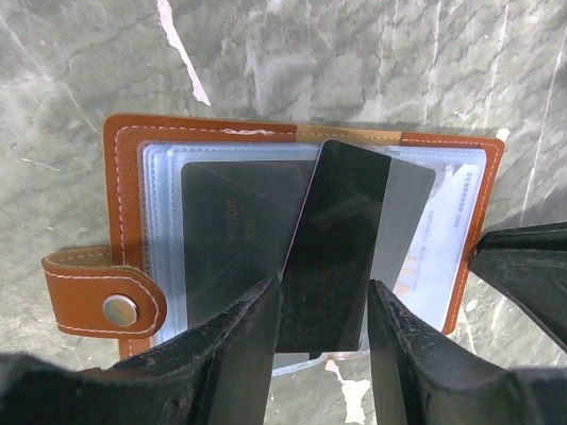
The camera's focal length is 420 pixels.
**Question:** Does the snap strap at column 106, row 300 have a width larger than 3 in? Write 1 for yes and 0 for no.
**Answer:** 0

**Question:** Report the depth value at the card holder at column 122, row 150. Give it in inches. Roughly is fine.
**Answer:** 5 in or so.

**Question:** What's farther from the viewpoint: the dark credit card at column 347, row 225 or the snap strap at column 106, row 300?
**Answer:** The dark credit card is the more distant one.

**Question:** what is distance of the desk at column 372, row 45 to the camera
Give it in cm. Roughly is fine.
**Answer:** The depth is 14 cm.

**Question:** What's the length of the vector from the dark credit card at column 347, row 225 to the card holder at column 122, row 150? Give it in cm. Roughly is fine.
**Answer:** That's roughly 8 cm.

